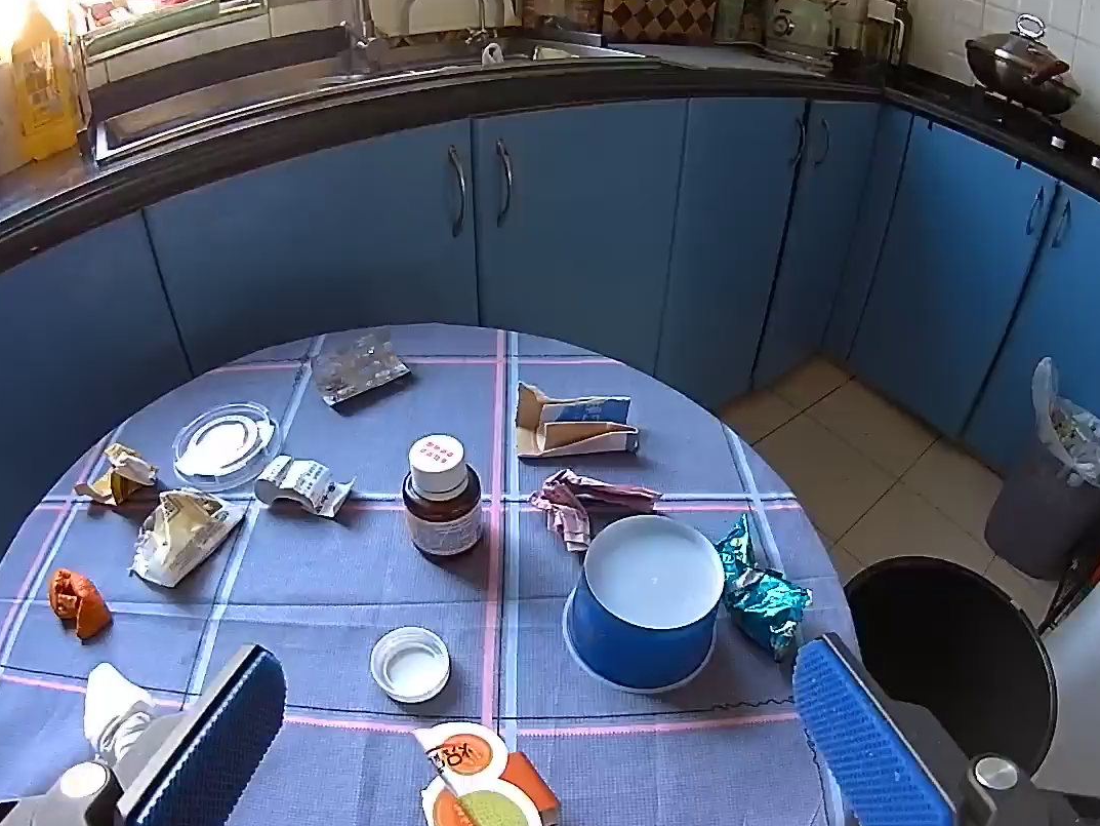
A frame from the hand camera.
Can you tell me which is farther away, the brown bottle or the black bin?
1) the brown bottle
2) the black bin
2)
If you measured straight from the teal foil wrapper at (765, 599) to the brown bottle at (442, 509) with a ruler, what would you get?
1) 0.182 m
2) 0.346 m
1)
How far from the camera would you say the small white cap is?
1) 1.372 m
2) 0.515 m
3) 0.841 m
4) 0.315 m
4)
Tell me the distance from the viewpoint to the pink crumpled wrapper at (585, 504).
1) 1.348 m
2) 0.398 m
3) 0.216 m
4) 0.732 m
2)
Let's figure out how wide the brown bottle is.
1) 0.044 m
2) 0.025 m
1)
Report the depth value at the torn carton.
1) 0.420 m
2) 0.202 m
1)
How much distance separates the camera from the blue paper cup?
1) 0.504 m
2) 0.165 m
3) 0.095 m
4) 0.289 m
4)
If I'm looking through this camera, how far away is the orange round-labelled packet?
1) 0.230 m
2) 0.119 m
3) 0.444 m
4) 0.062 m
1)
